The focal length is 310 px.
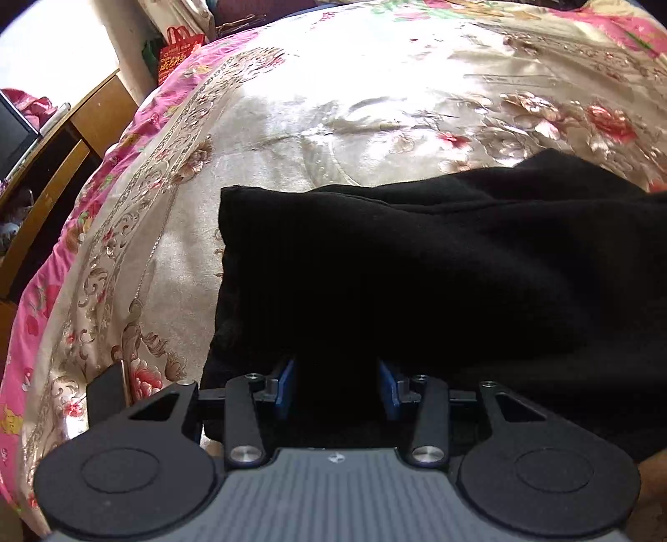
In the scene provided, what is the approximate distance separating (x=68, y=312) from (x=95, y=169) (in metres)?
0.890

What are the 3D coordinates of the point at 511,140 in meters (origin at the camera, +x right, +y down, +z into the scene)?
(0.176, -0.151, 0.249)

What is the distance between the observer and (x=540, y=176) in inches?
7.10

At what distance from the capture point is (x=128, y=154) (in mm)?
498

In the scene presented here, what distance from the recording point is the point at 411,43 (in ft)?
1.367

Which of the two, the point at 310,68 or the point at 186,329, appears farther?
the point at 310,68

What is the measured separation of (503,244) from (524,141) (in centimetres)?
19.8

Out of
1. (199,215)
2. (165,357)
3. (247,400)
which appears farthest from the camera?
(199,215)

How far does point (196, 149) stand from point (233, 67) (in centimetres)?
39.1

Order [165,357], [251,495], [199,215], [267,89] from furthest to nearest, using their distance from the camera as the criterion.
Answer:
[267,89] → [199,215] → [165,357] → [251,495]

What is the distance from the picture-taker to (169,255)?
0.278 metres

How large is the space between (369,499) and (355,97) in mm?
384

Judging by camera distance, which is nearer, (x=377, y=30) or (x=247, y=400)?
(x=247, y=400)

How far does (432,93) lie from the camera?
0.313 meters

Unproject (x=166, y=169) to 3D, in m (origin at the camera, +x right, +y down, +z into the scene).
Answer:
(-0.245, -0.175, 0.378)

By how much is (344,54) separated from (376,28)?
0.206 m

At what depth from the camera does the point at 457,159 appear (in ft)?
0.790

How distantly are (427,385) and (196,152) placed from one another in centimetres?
38.1

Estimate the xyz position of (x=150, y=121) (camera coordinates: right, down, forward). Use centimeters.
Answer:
(-41.3, -37.8, 52.8)

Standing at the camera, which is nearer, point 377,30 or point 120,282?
point 120,282

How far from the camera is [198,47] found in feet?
4.305

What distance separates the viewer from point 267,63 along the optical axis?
46.8 centimetres

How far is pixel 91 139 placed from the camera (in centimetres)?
78.0
